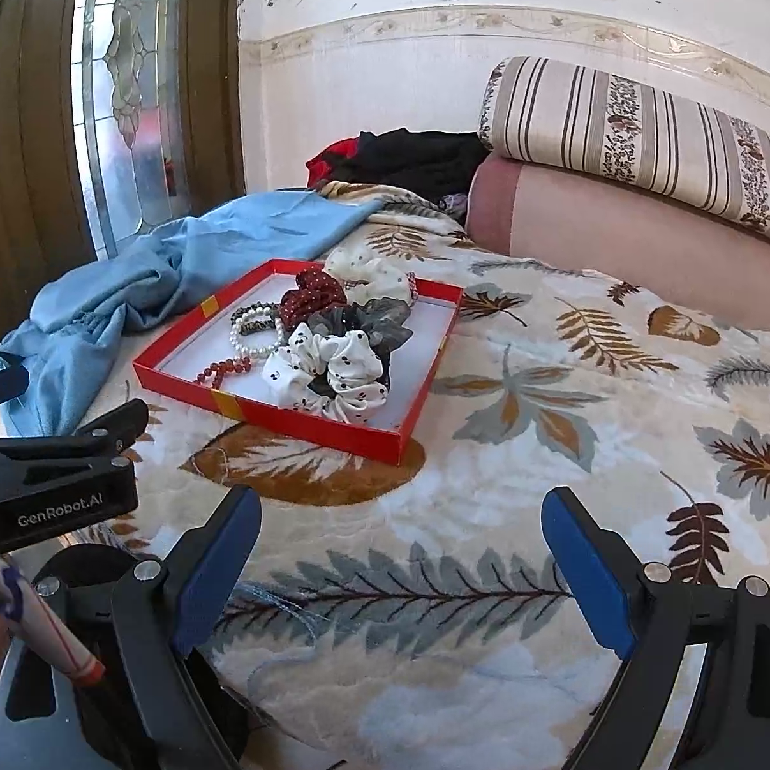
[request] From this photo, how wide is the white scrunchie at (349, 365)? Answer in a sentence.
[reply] The white scrunchie at (349, 365) measures 5.5 cm across.
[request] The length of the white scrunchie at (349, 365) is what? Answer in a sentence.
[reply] The object referred to as the white scrunchie at (349, 365) is roughly 8.2 cm long.
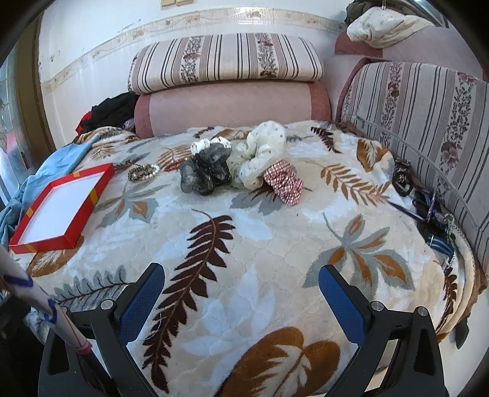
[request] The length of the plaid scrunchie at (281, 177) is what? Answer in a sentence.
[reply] The object referred to as the plaid scrunchie at (281, 177) is roughly 6.6 cm long.
